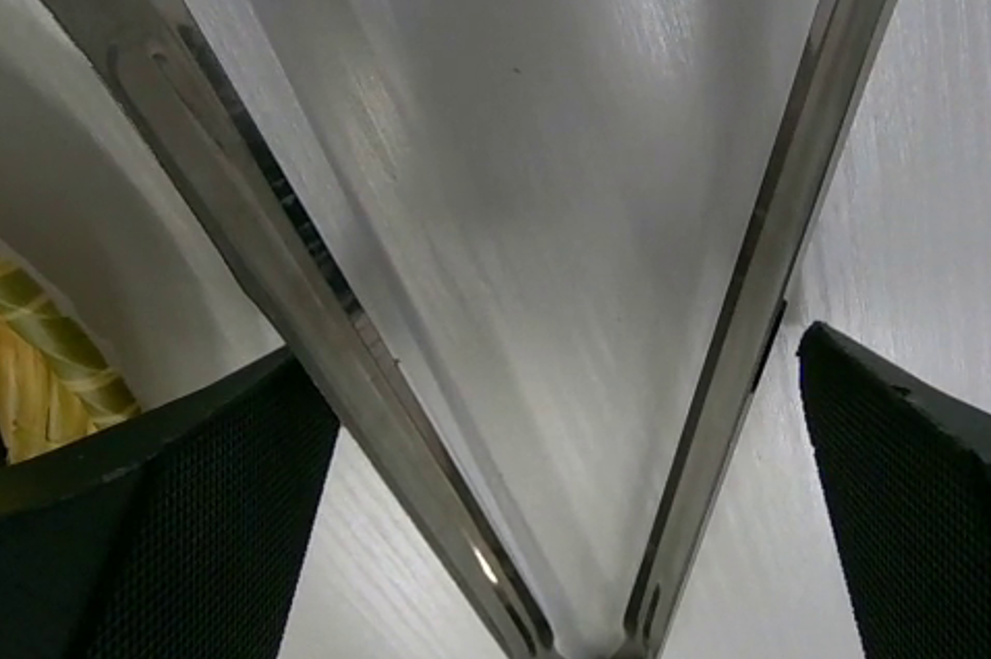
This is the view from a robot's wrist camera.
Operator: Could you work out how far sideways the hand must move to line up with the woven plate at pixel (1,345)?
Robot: 3.5in left
